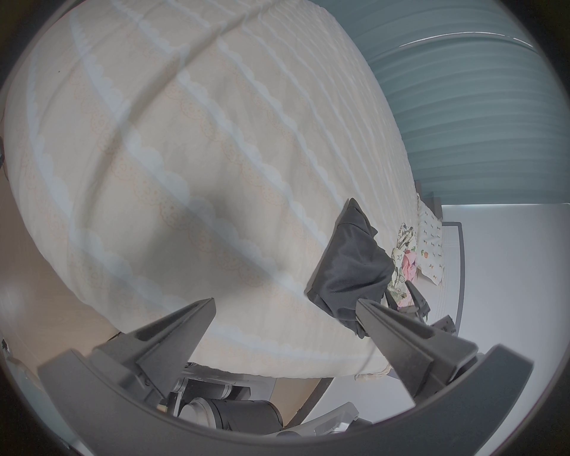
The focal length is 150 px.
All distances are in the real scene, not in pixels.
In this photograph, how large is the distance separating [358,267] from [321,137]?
0.708 ft

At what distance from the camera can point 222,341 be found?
123 millimetres

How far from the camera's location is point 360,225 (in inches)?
9.28

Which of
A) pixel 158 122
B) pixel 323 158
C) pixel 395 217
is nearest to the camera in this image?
pixel 158 122

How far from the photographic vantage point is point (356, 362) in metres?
0.34

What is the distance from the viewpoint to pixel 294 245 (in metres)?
0.18

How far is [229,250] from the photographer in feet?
0.43

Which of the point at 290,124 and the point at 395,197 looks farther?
the point at 395,197

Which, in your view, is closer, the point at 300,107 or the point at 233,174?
the point at 233,174

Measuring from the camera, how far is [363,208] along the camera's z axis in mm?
306

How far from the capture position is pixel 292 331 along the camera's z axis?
0.18 metres

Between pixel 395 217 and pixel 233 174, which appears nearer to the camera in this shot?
pixel 233 174

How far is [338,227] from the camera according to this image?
0.756 feet

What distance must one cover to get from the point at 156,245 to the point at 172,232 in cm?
1.5

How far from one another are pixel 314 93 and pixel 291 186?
0.626 ft

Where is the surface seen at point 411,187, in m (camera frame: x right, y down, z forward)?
(0.945, -0.303, 0.924)

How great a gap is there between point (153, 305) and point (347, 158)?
34.5 centimetres

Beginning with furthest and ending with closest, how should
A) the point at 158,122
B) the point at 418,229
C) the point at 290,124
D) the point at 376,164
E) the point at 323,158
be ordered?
the point at 418,229 → the point at 376,164 → the point at 323,158 → the point at 290,124 → the point at 158,122

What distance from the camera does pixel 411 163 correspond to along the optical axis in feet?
4.10

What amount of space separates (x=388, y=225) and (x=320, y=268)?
377 mm

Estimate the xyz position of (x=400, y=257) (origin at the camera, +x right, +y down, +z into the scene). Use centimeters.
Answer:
(40.4, 10.3, 45.7)

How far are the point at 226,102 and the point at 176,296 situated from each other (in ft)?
0.61

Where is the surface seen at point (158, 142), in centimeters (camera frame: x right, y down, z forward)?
(-10.0, -6.8, 9.1)
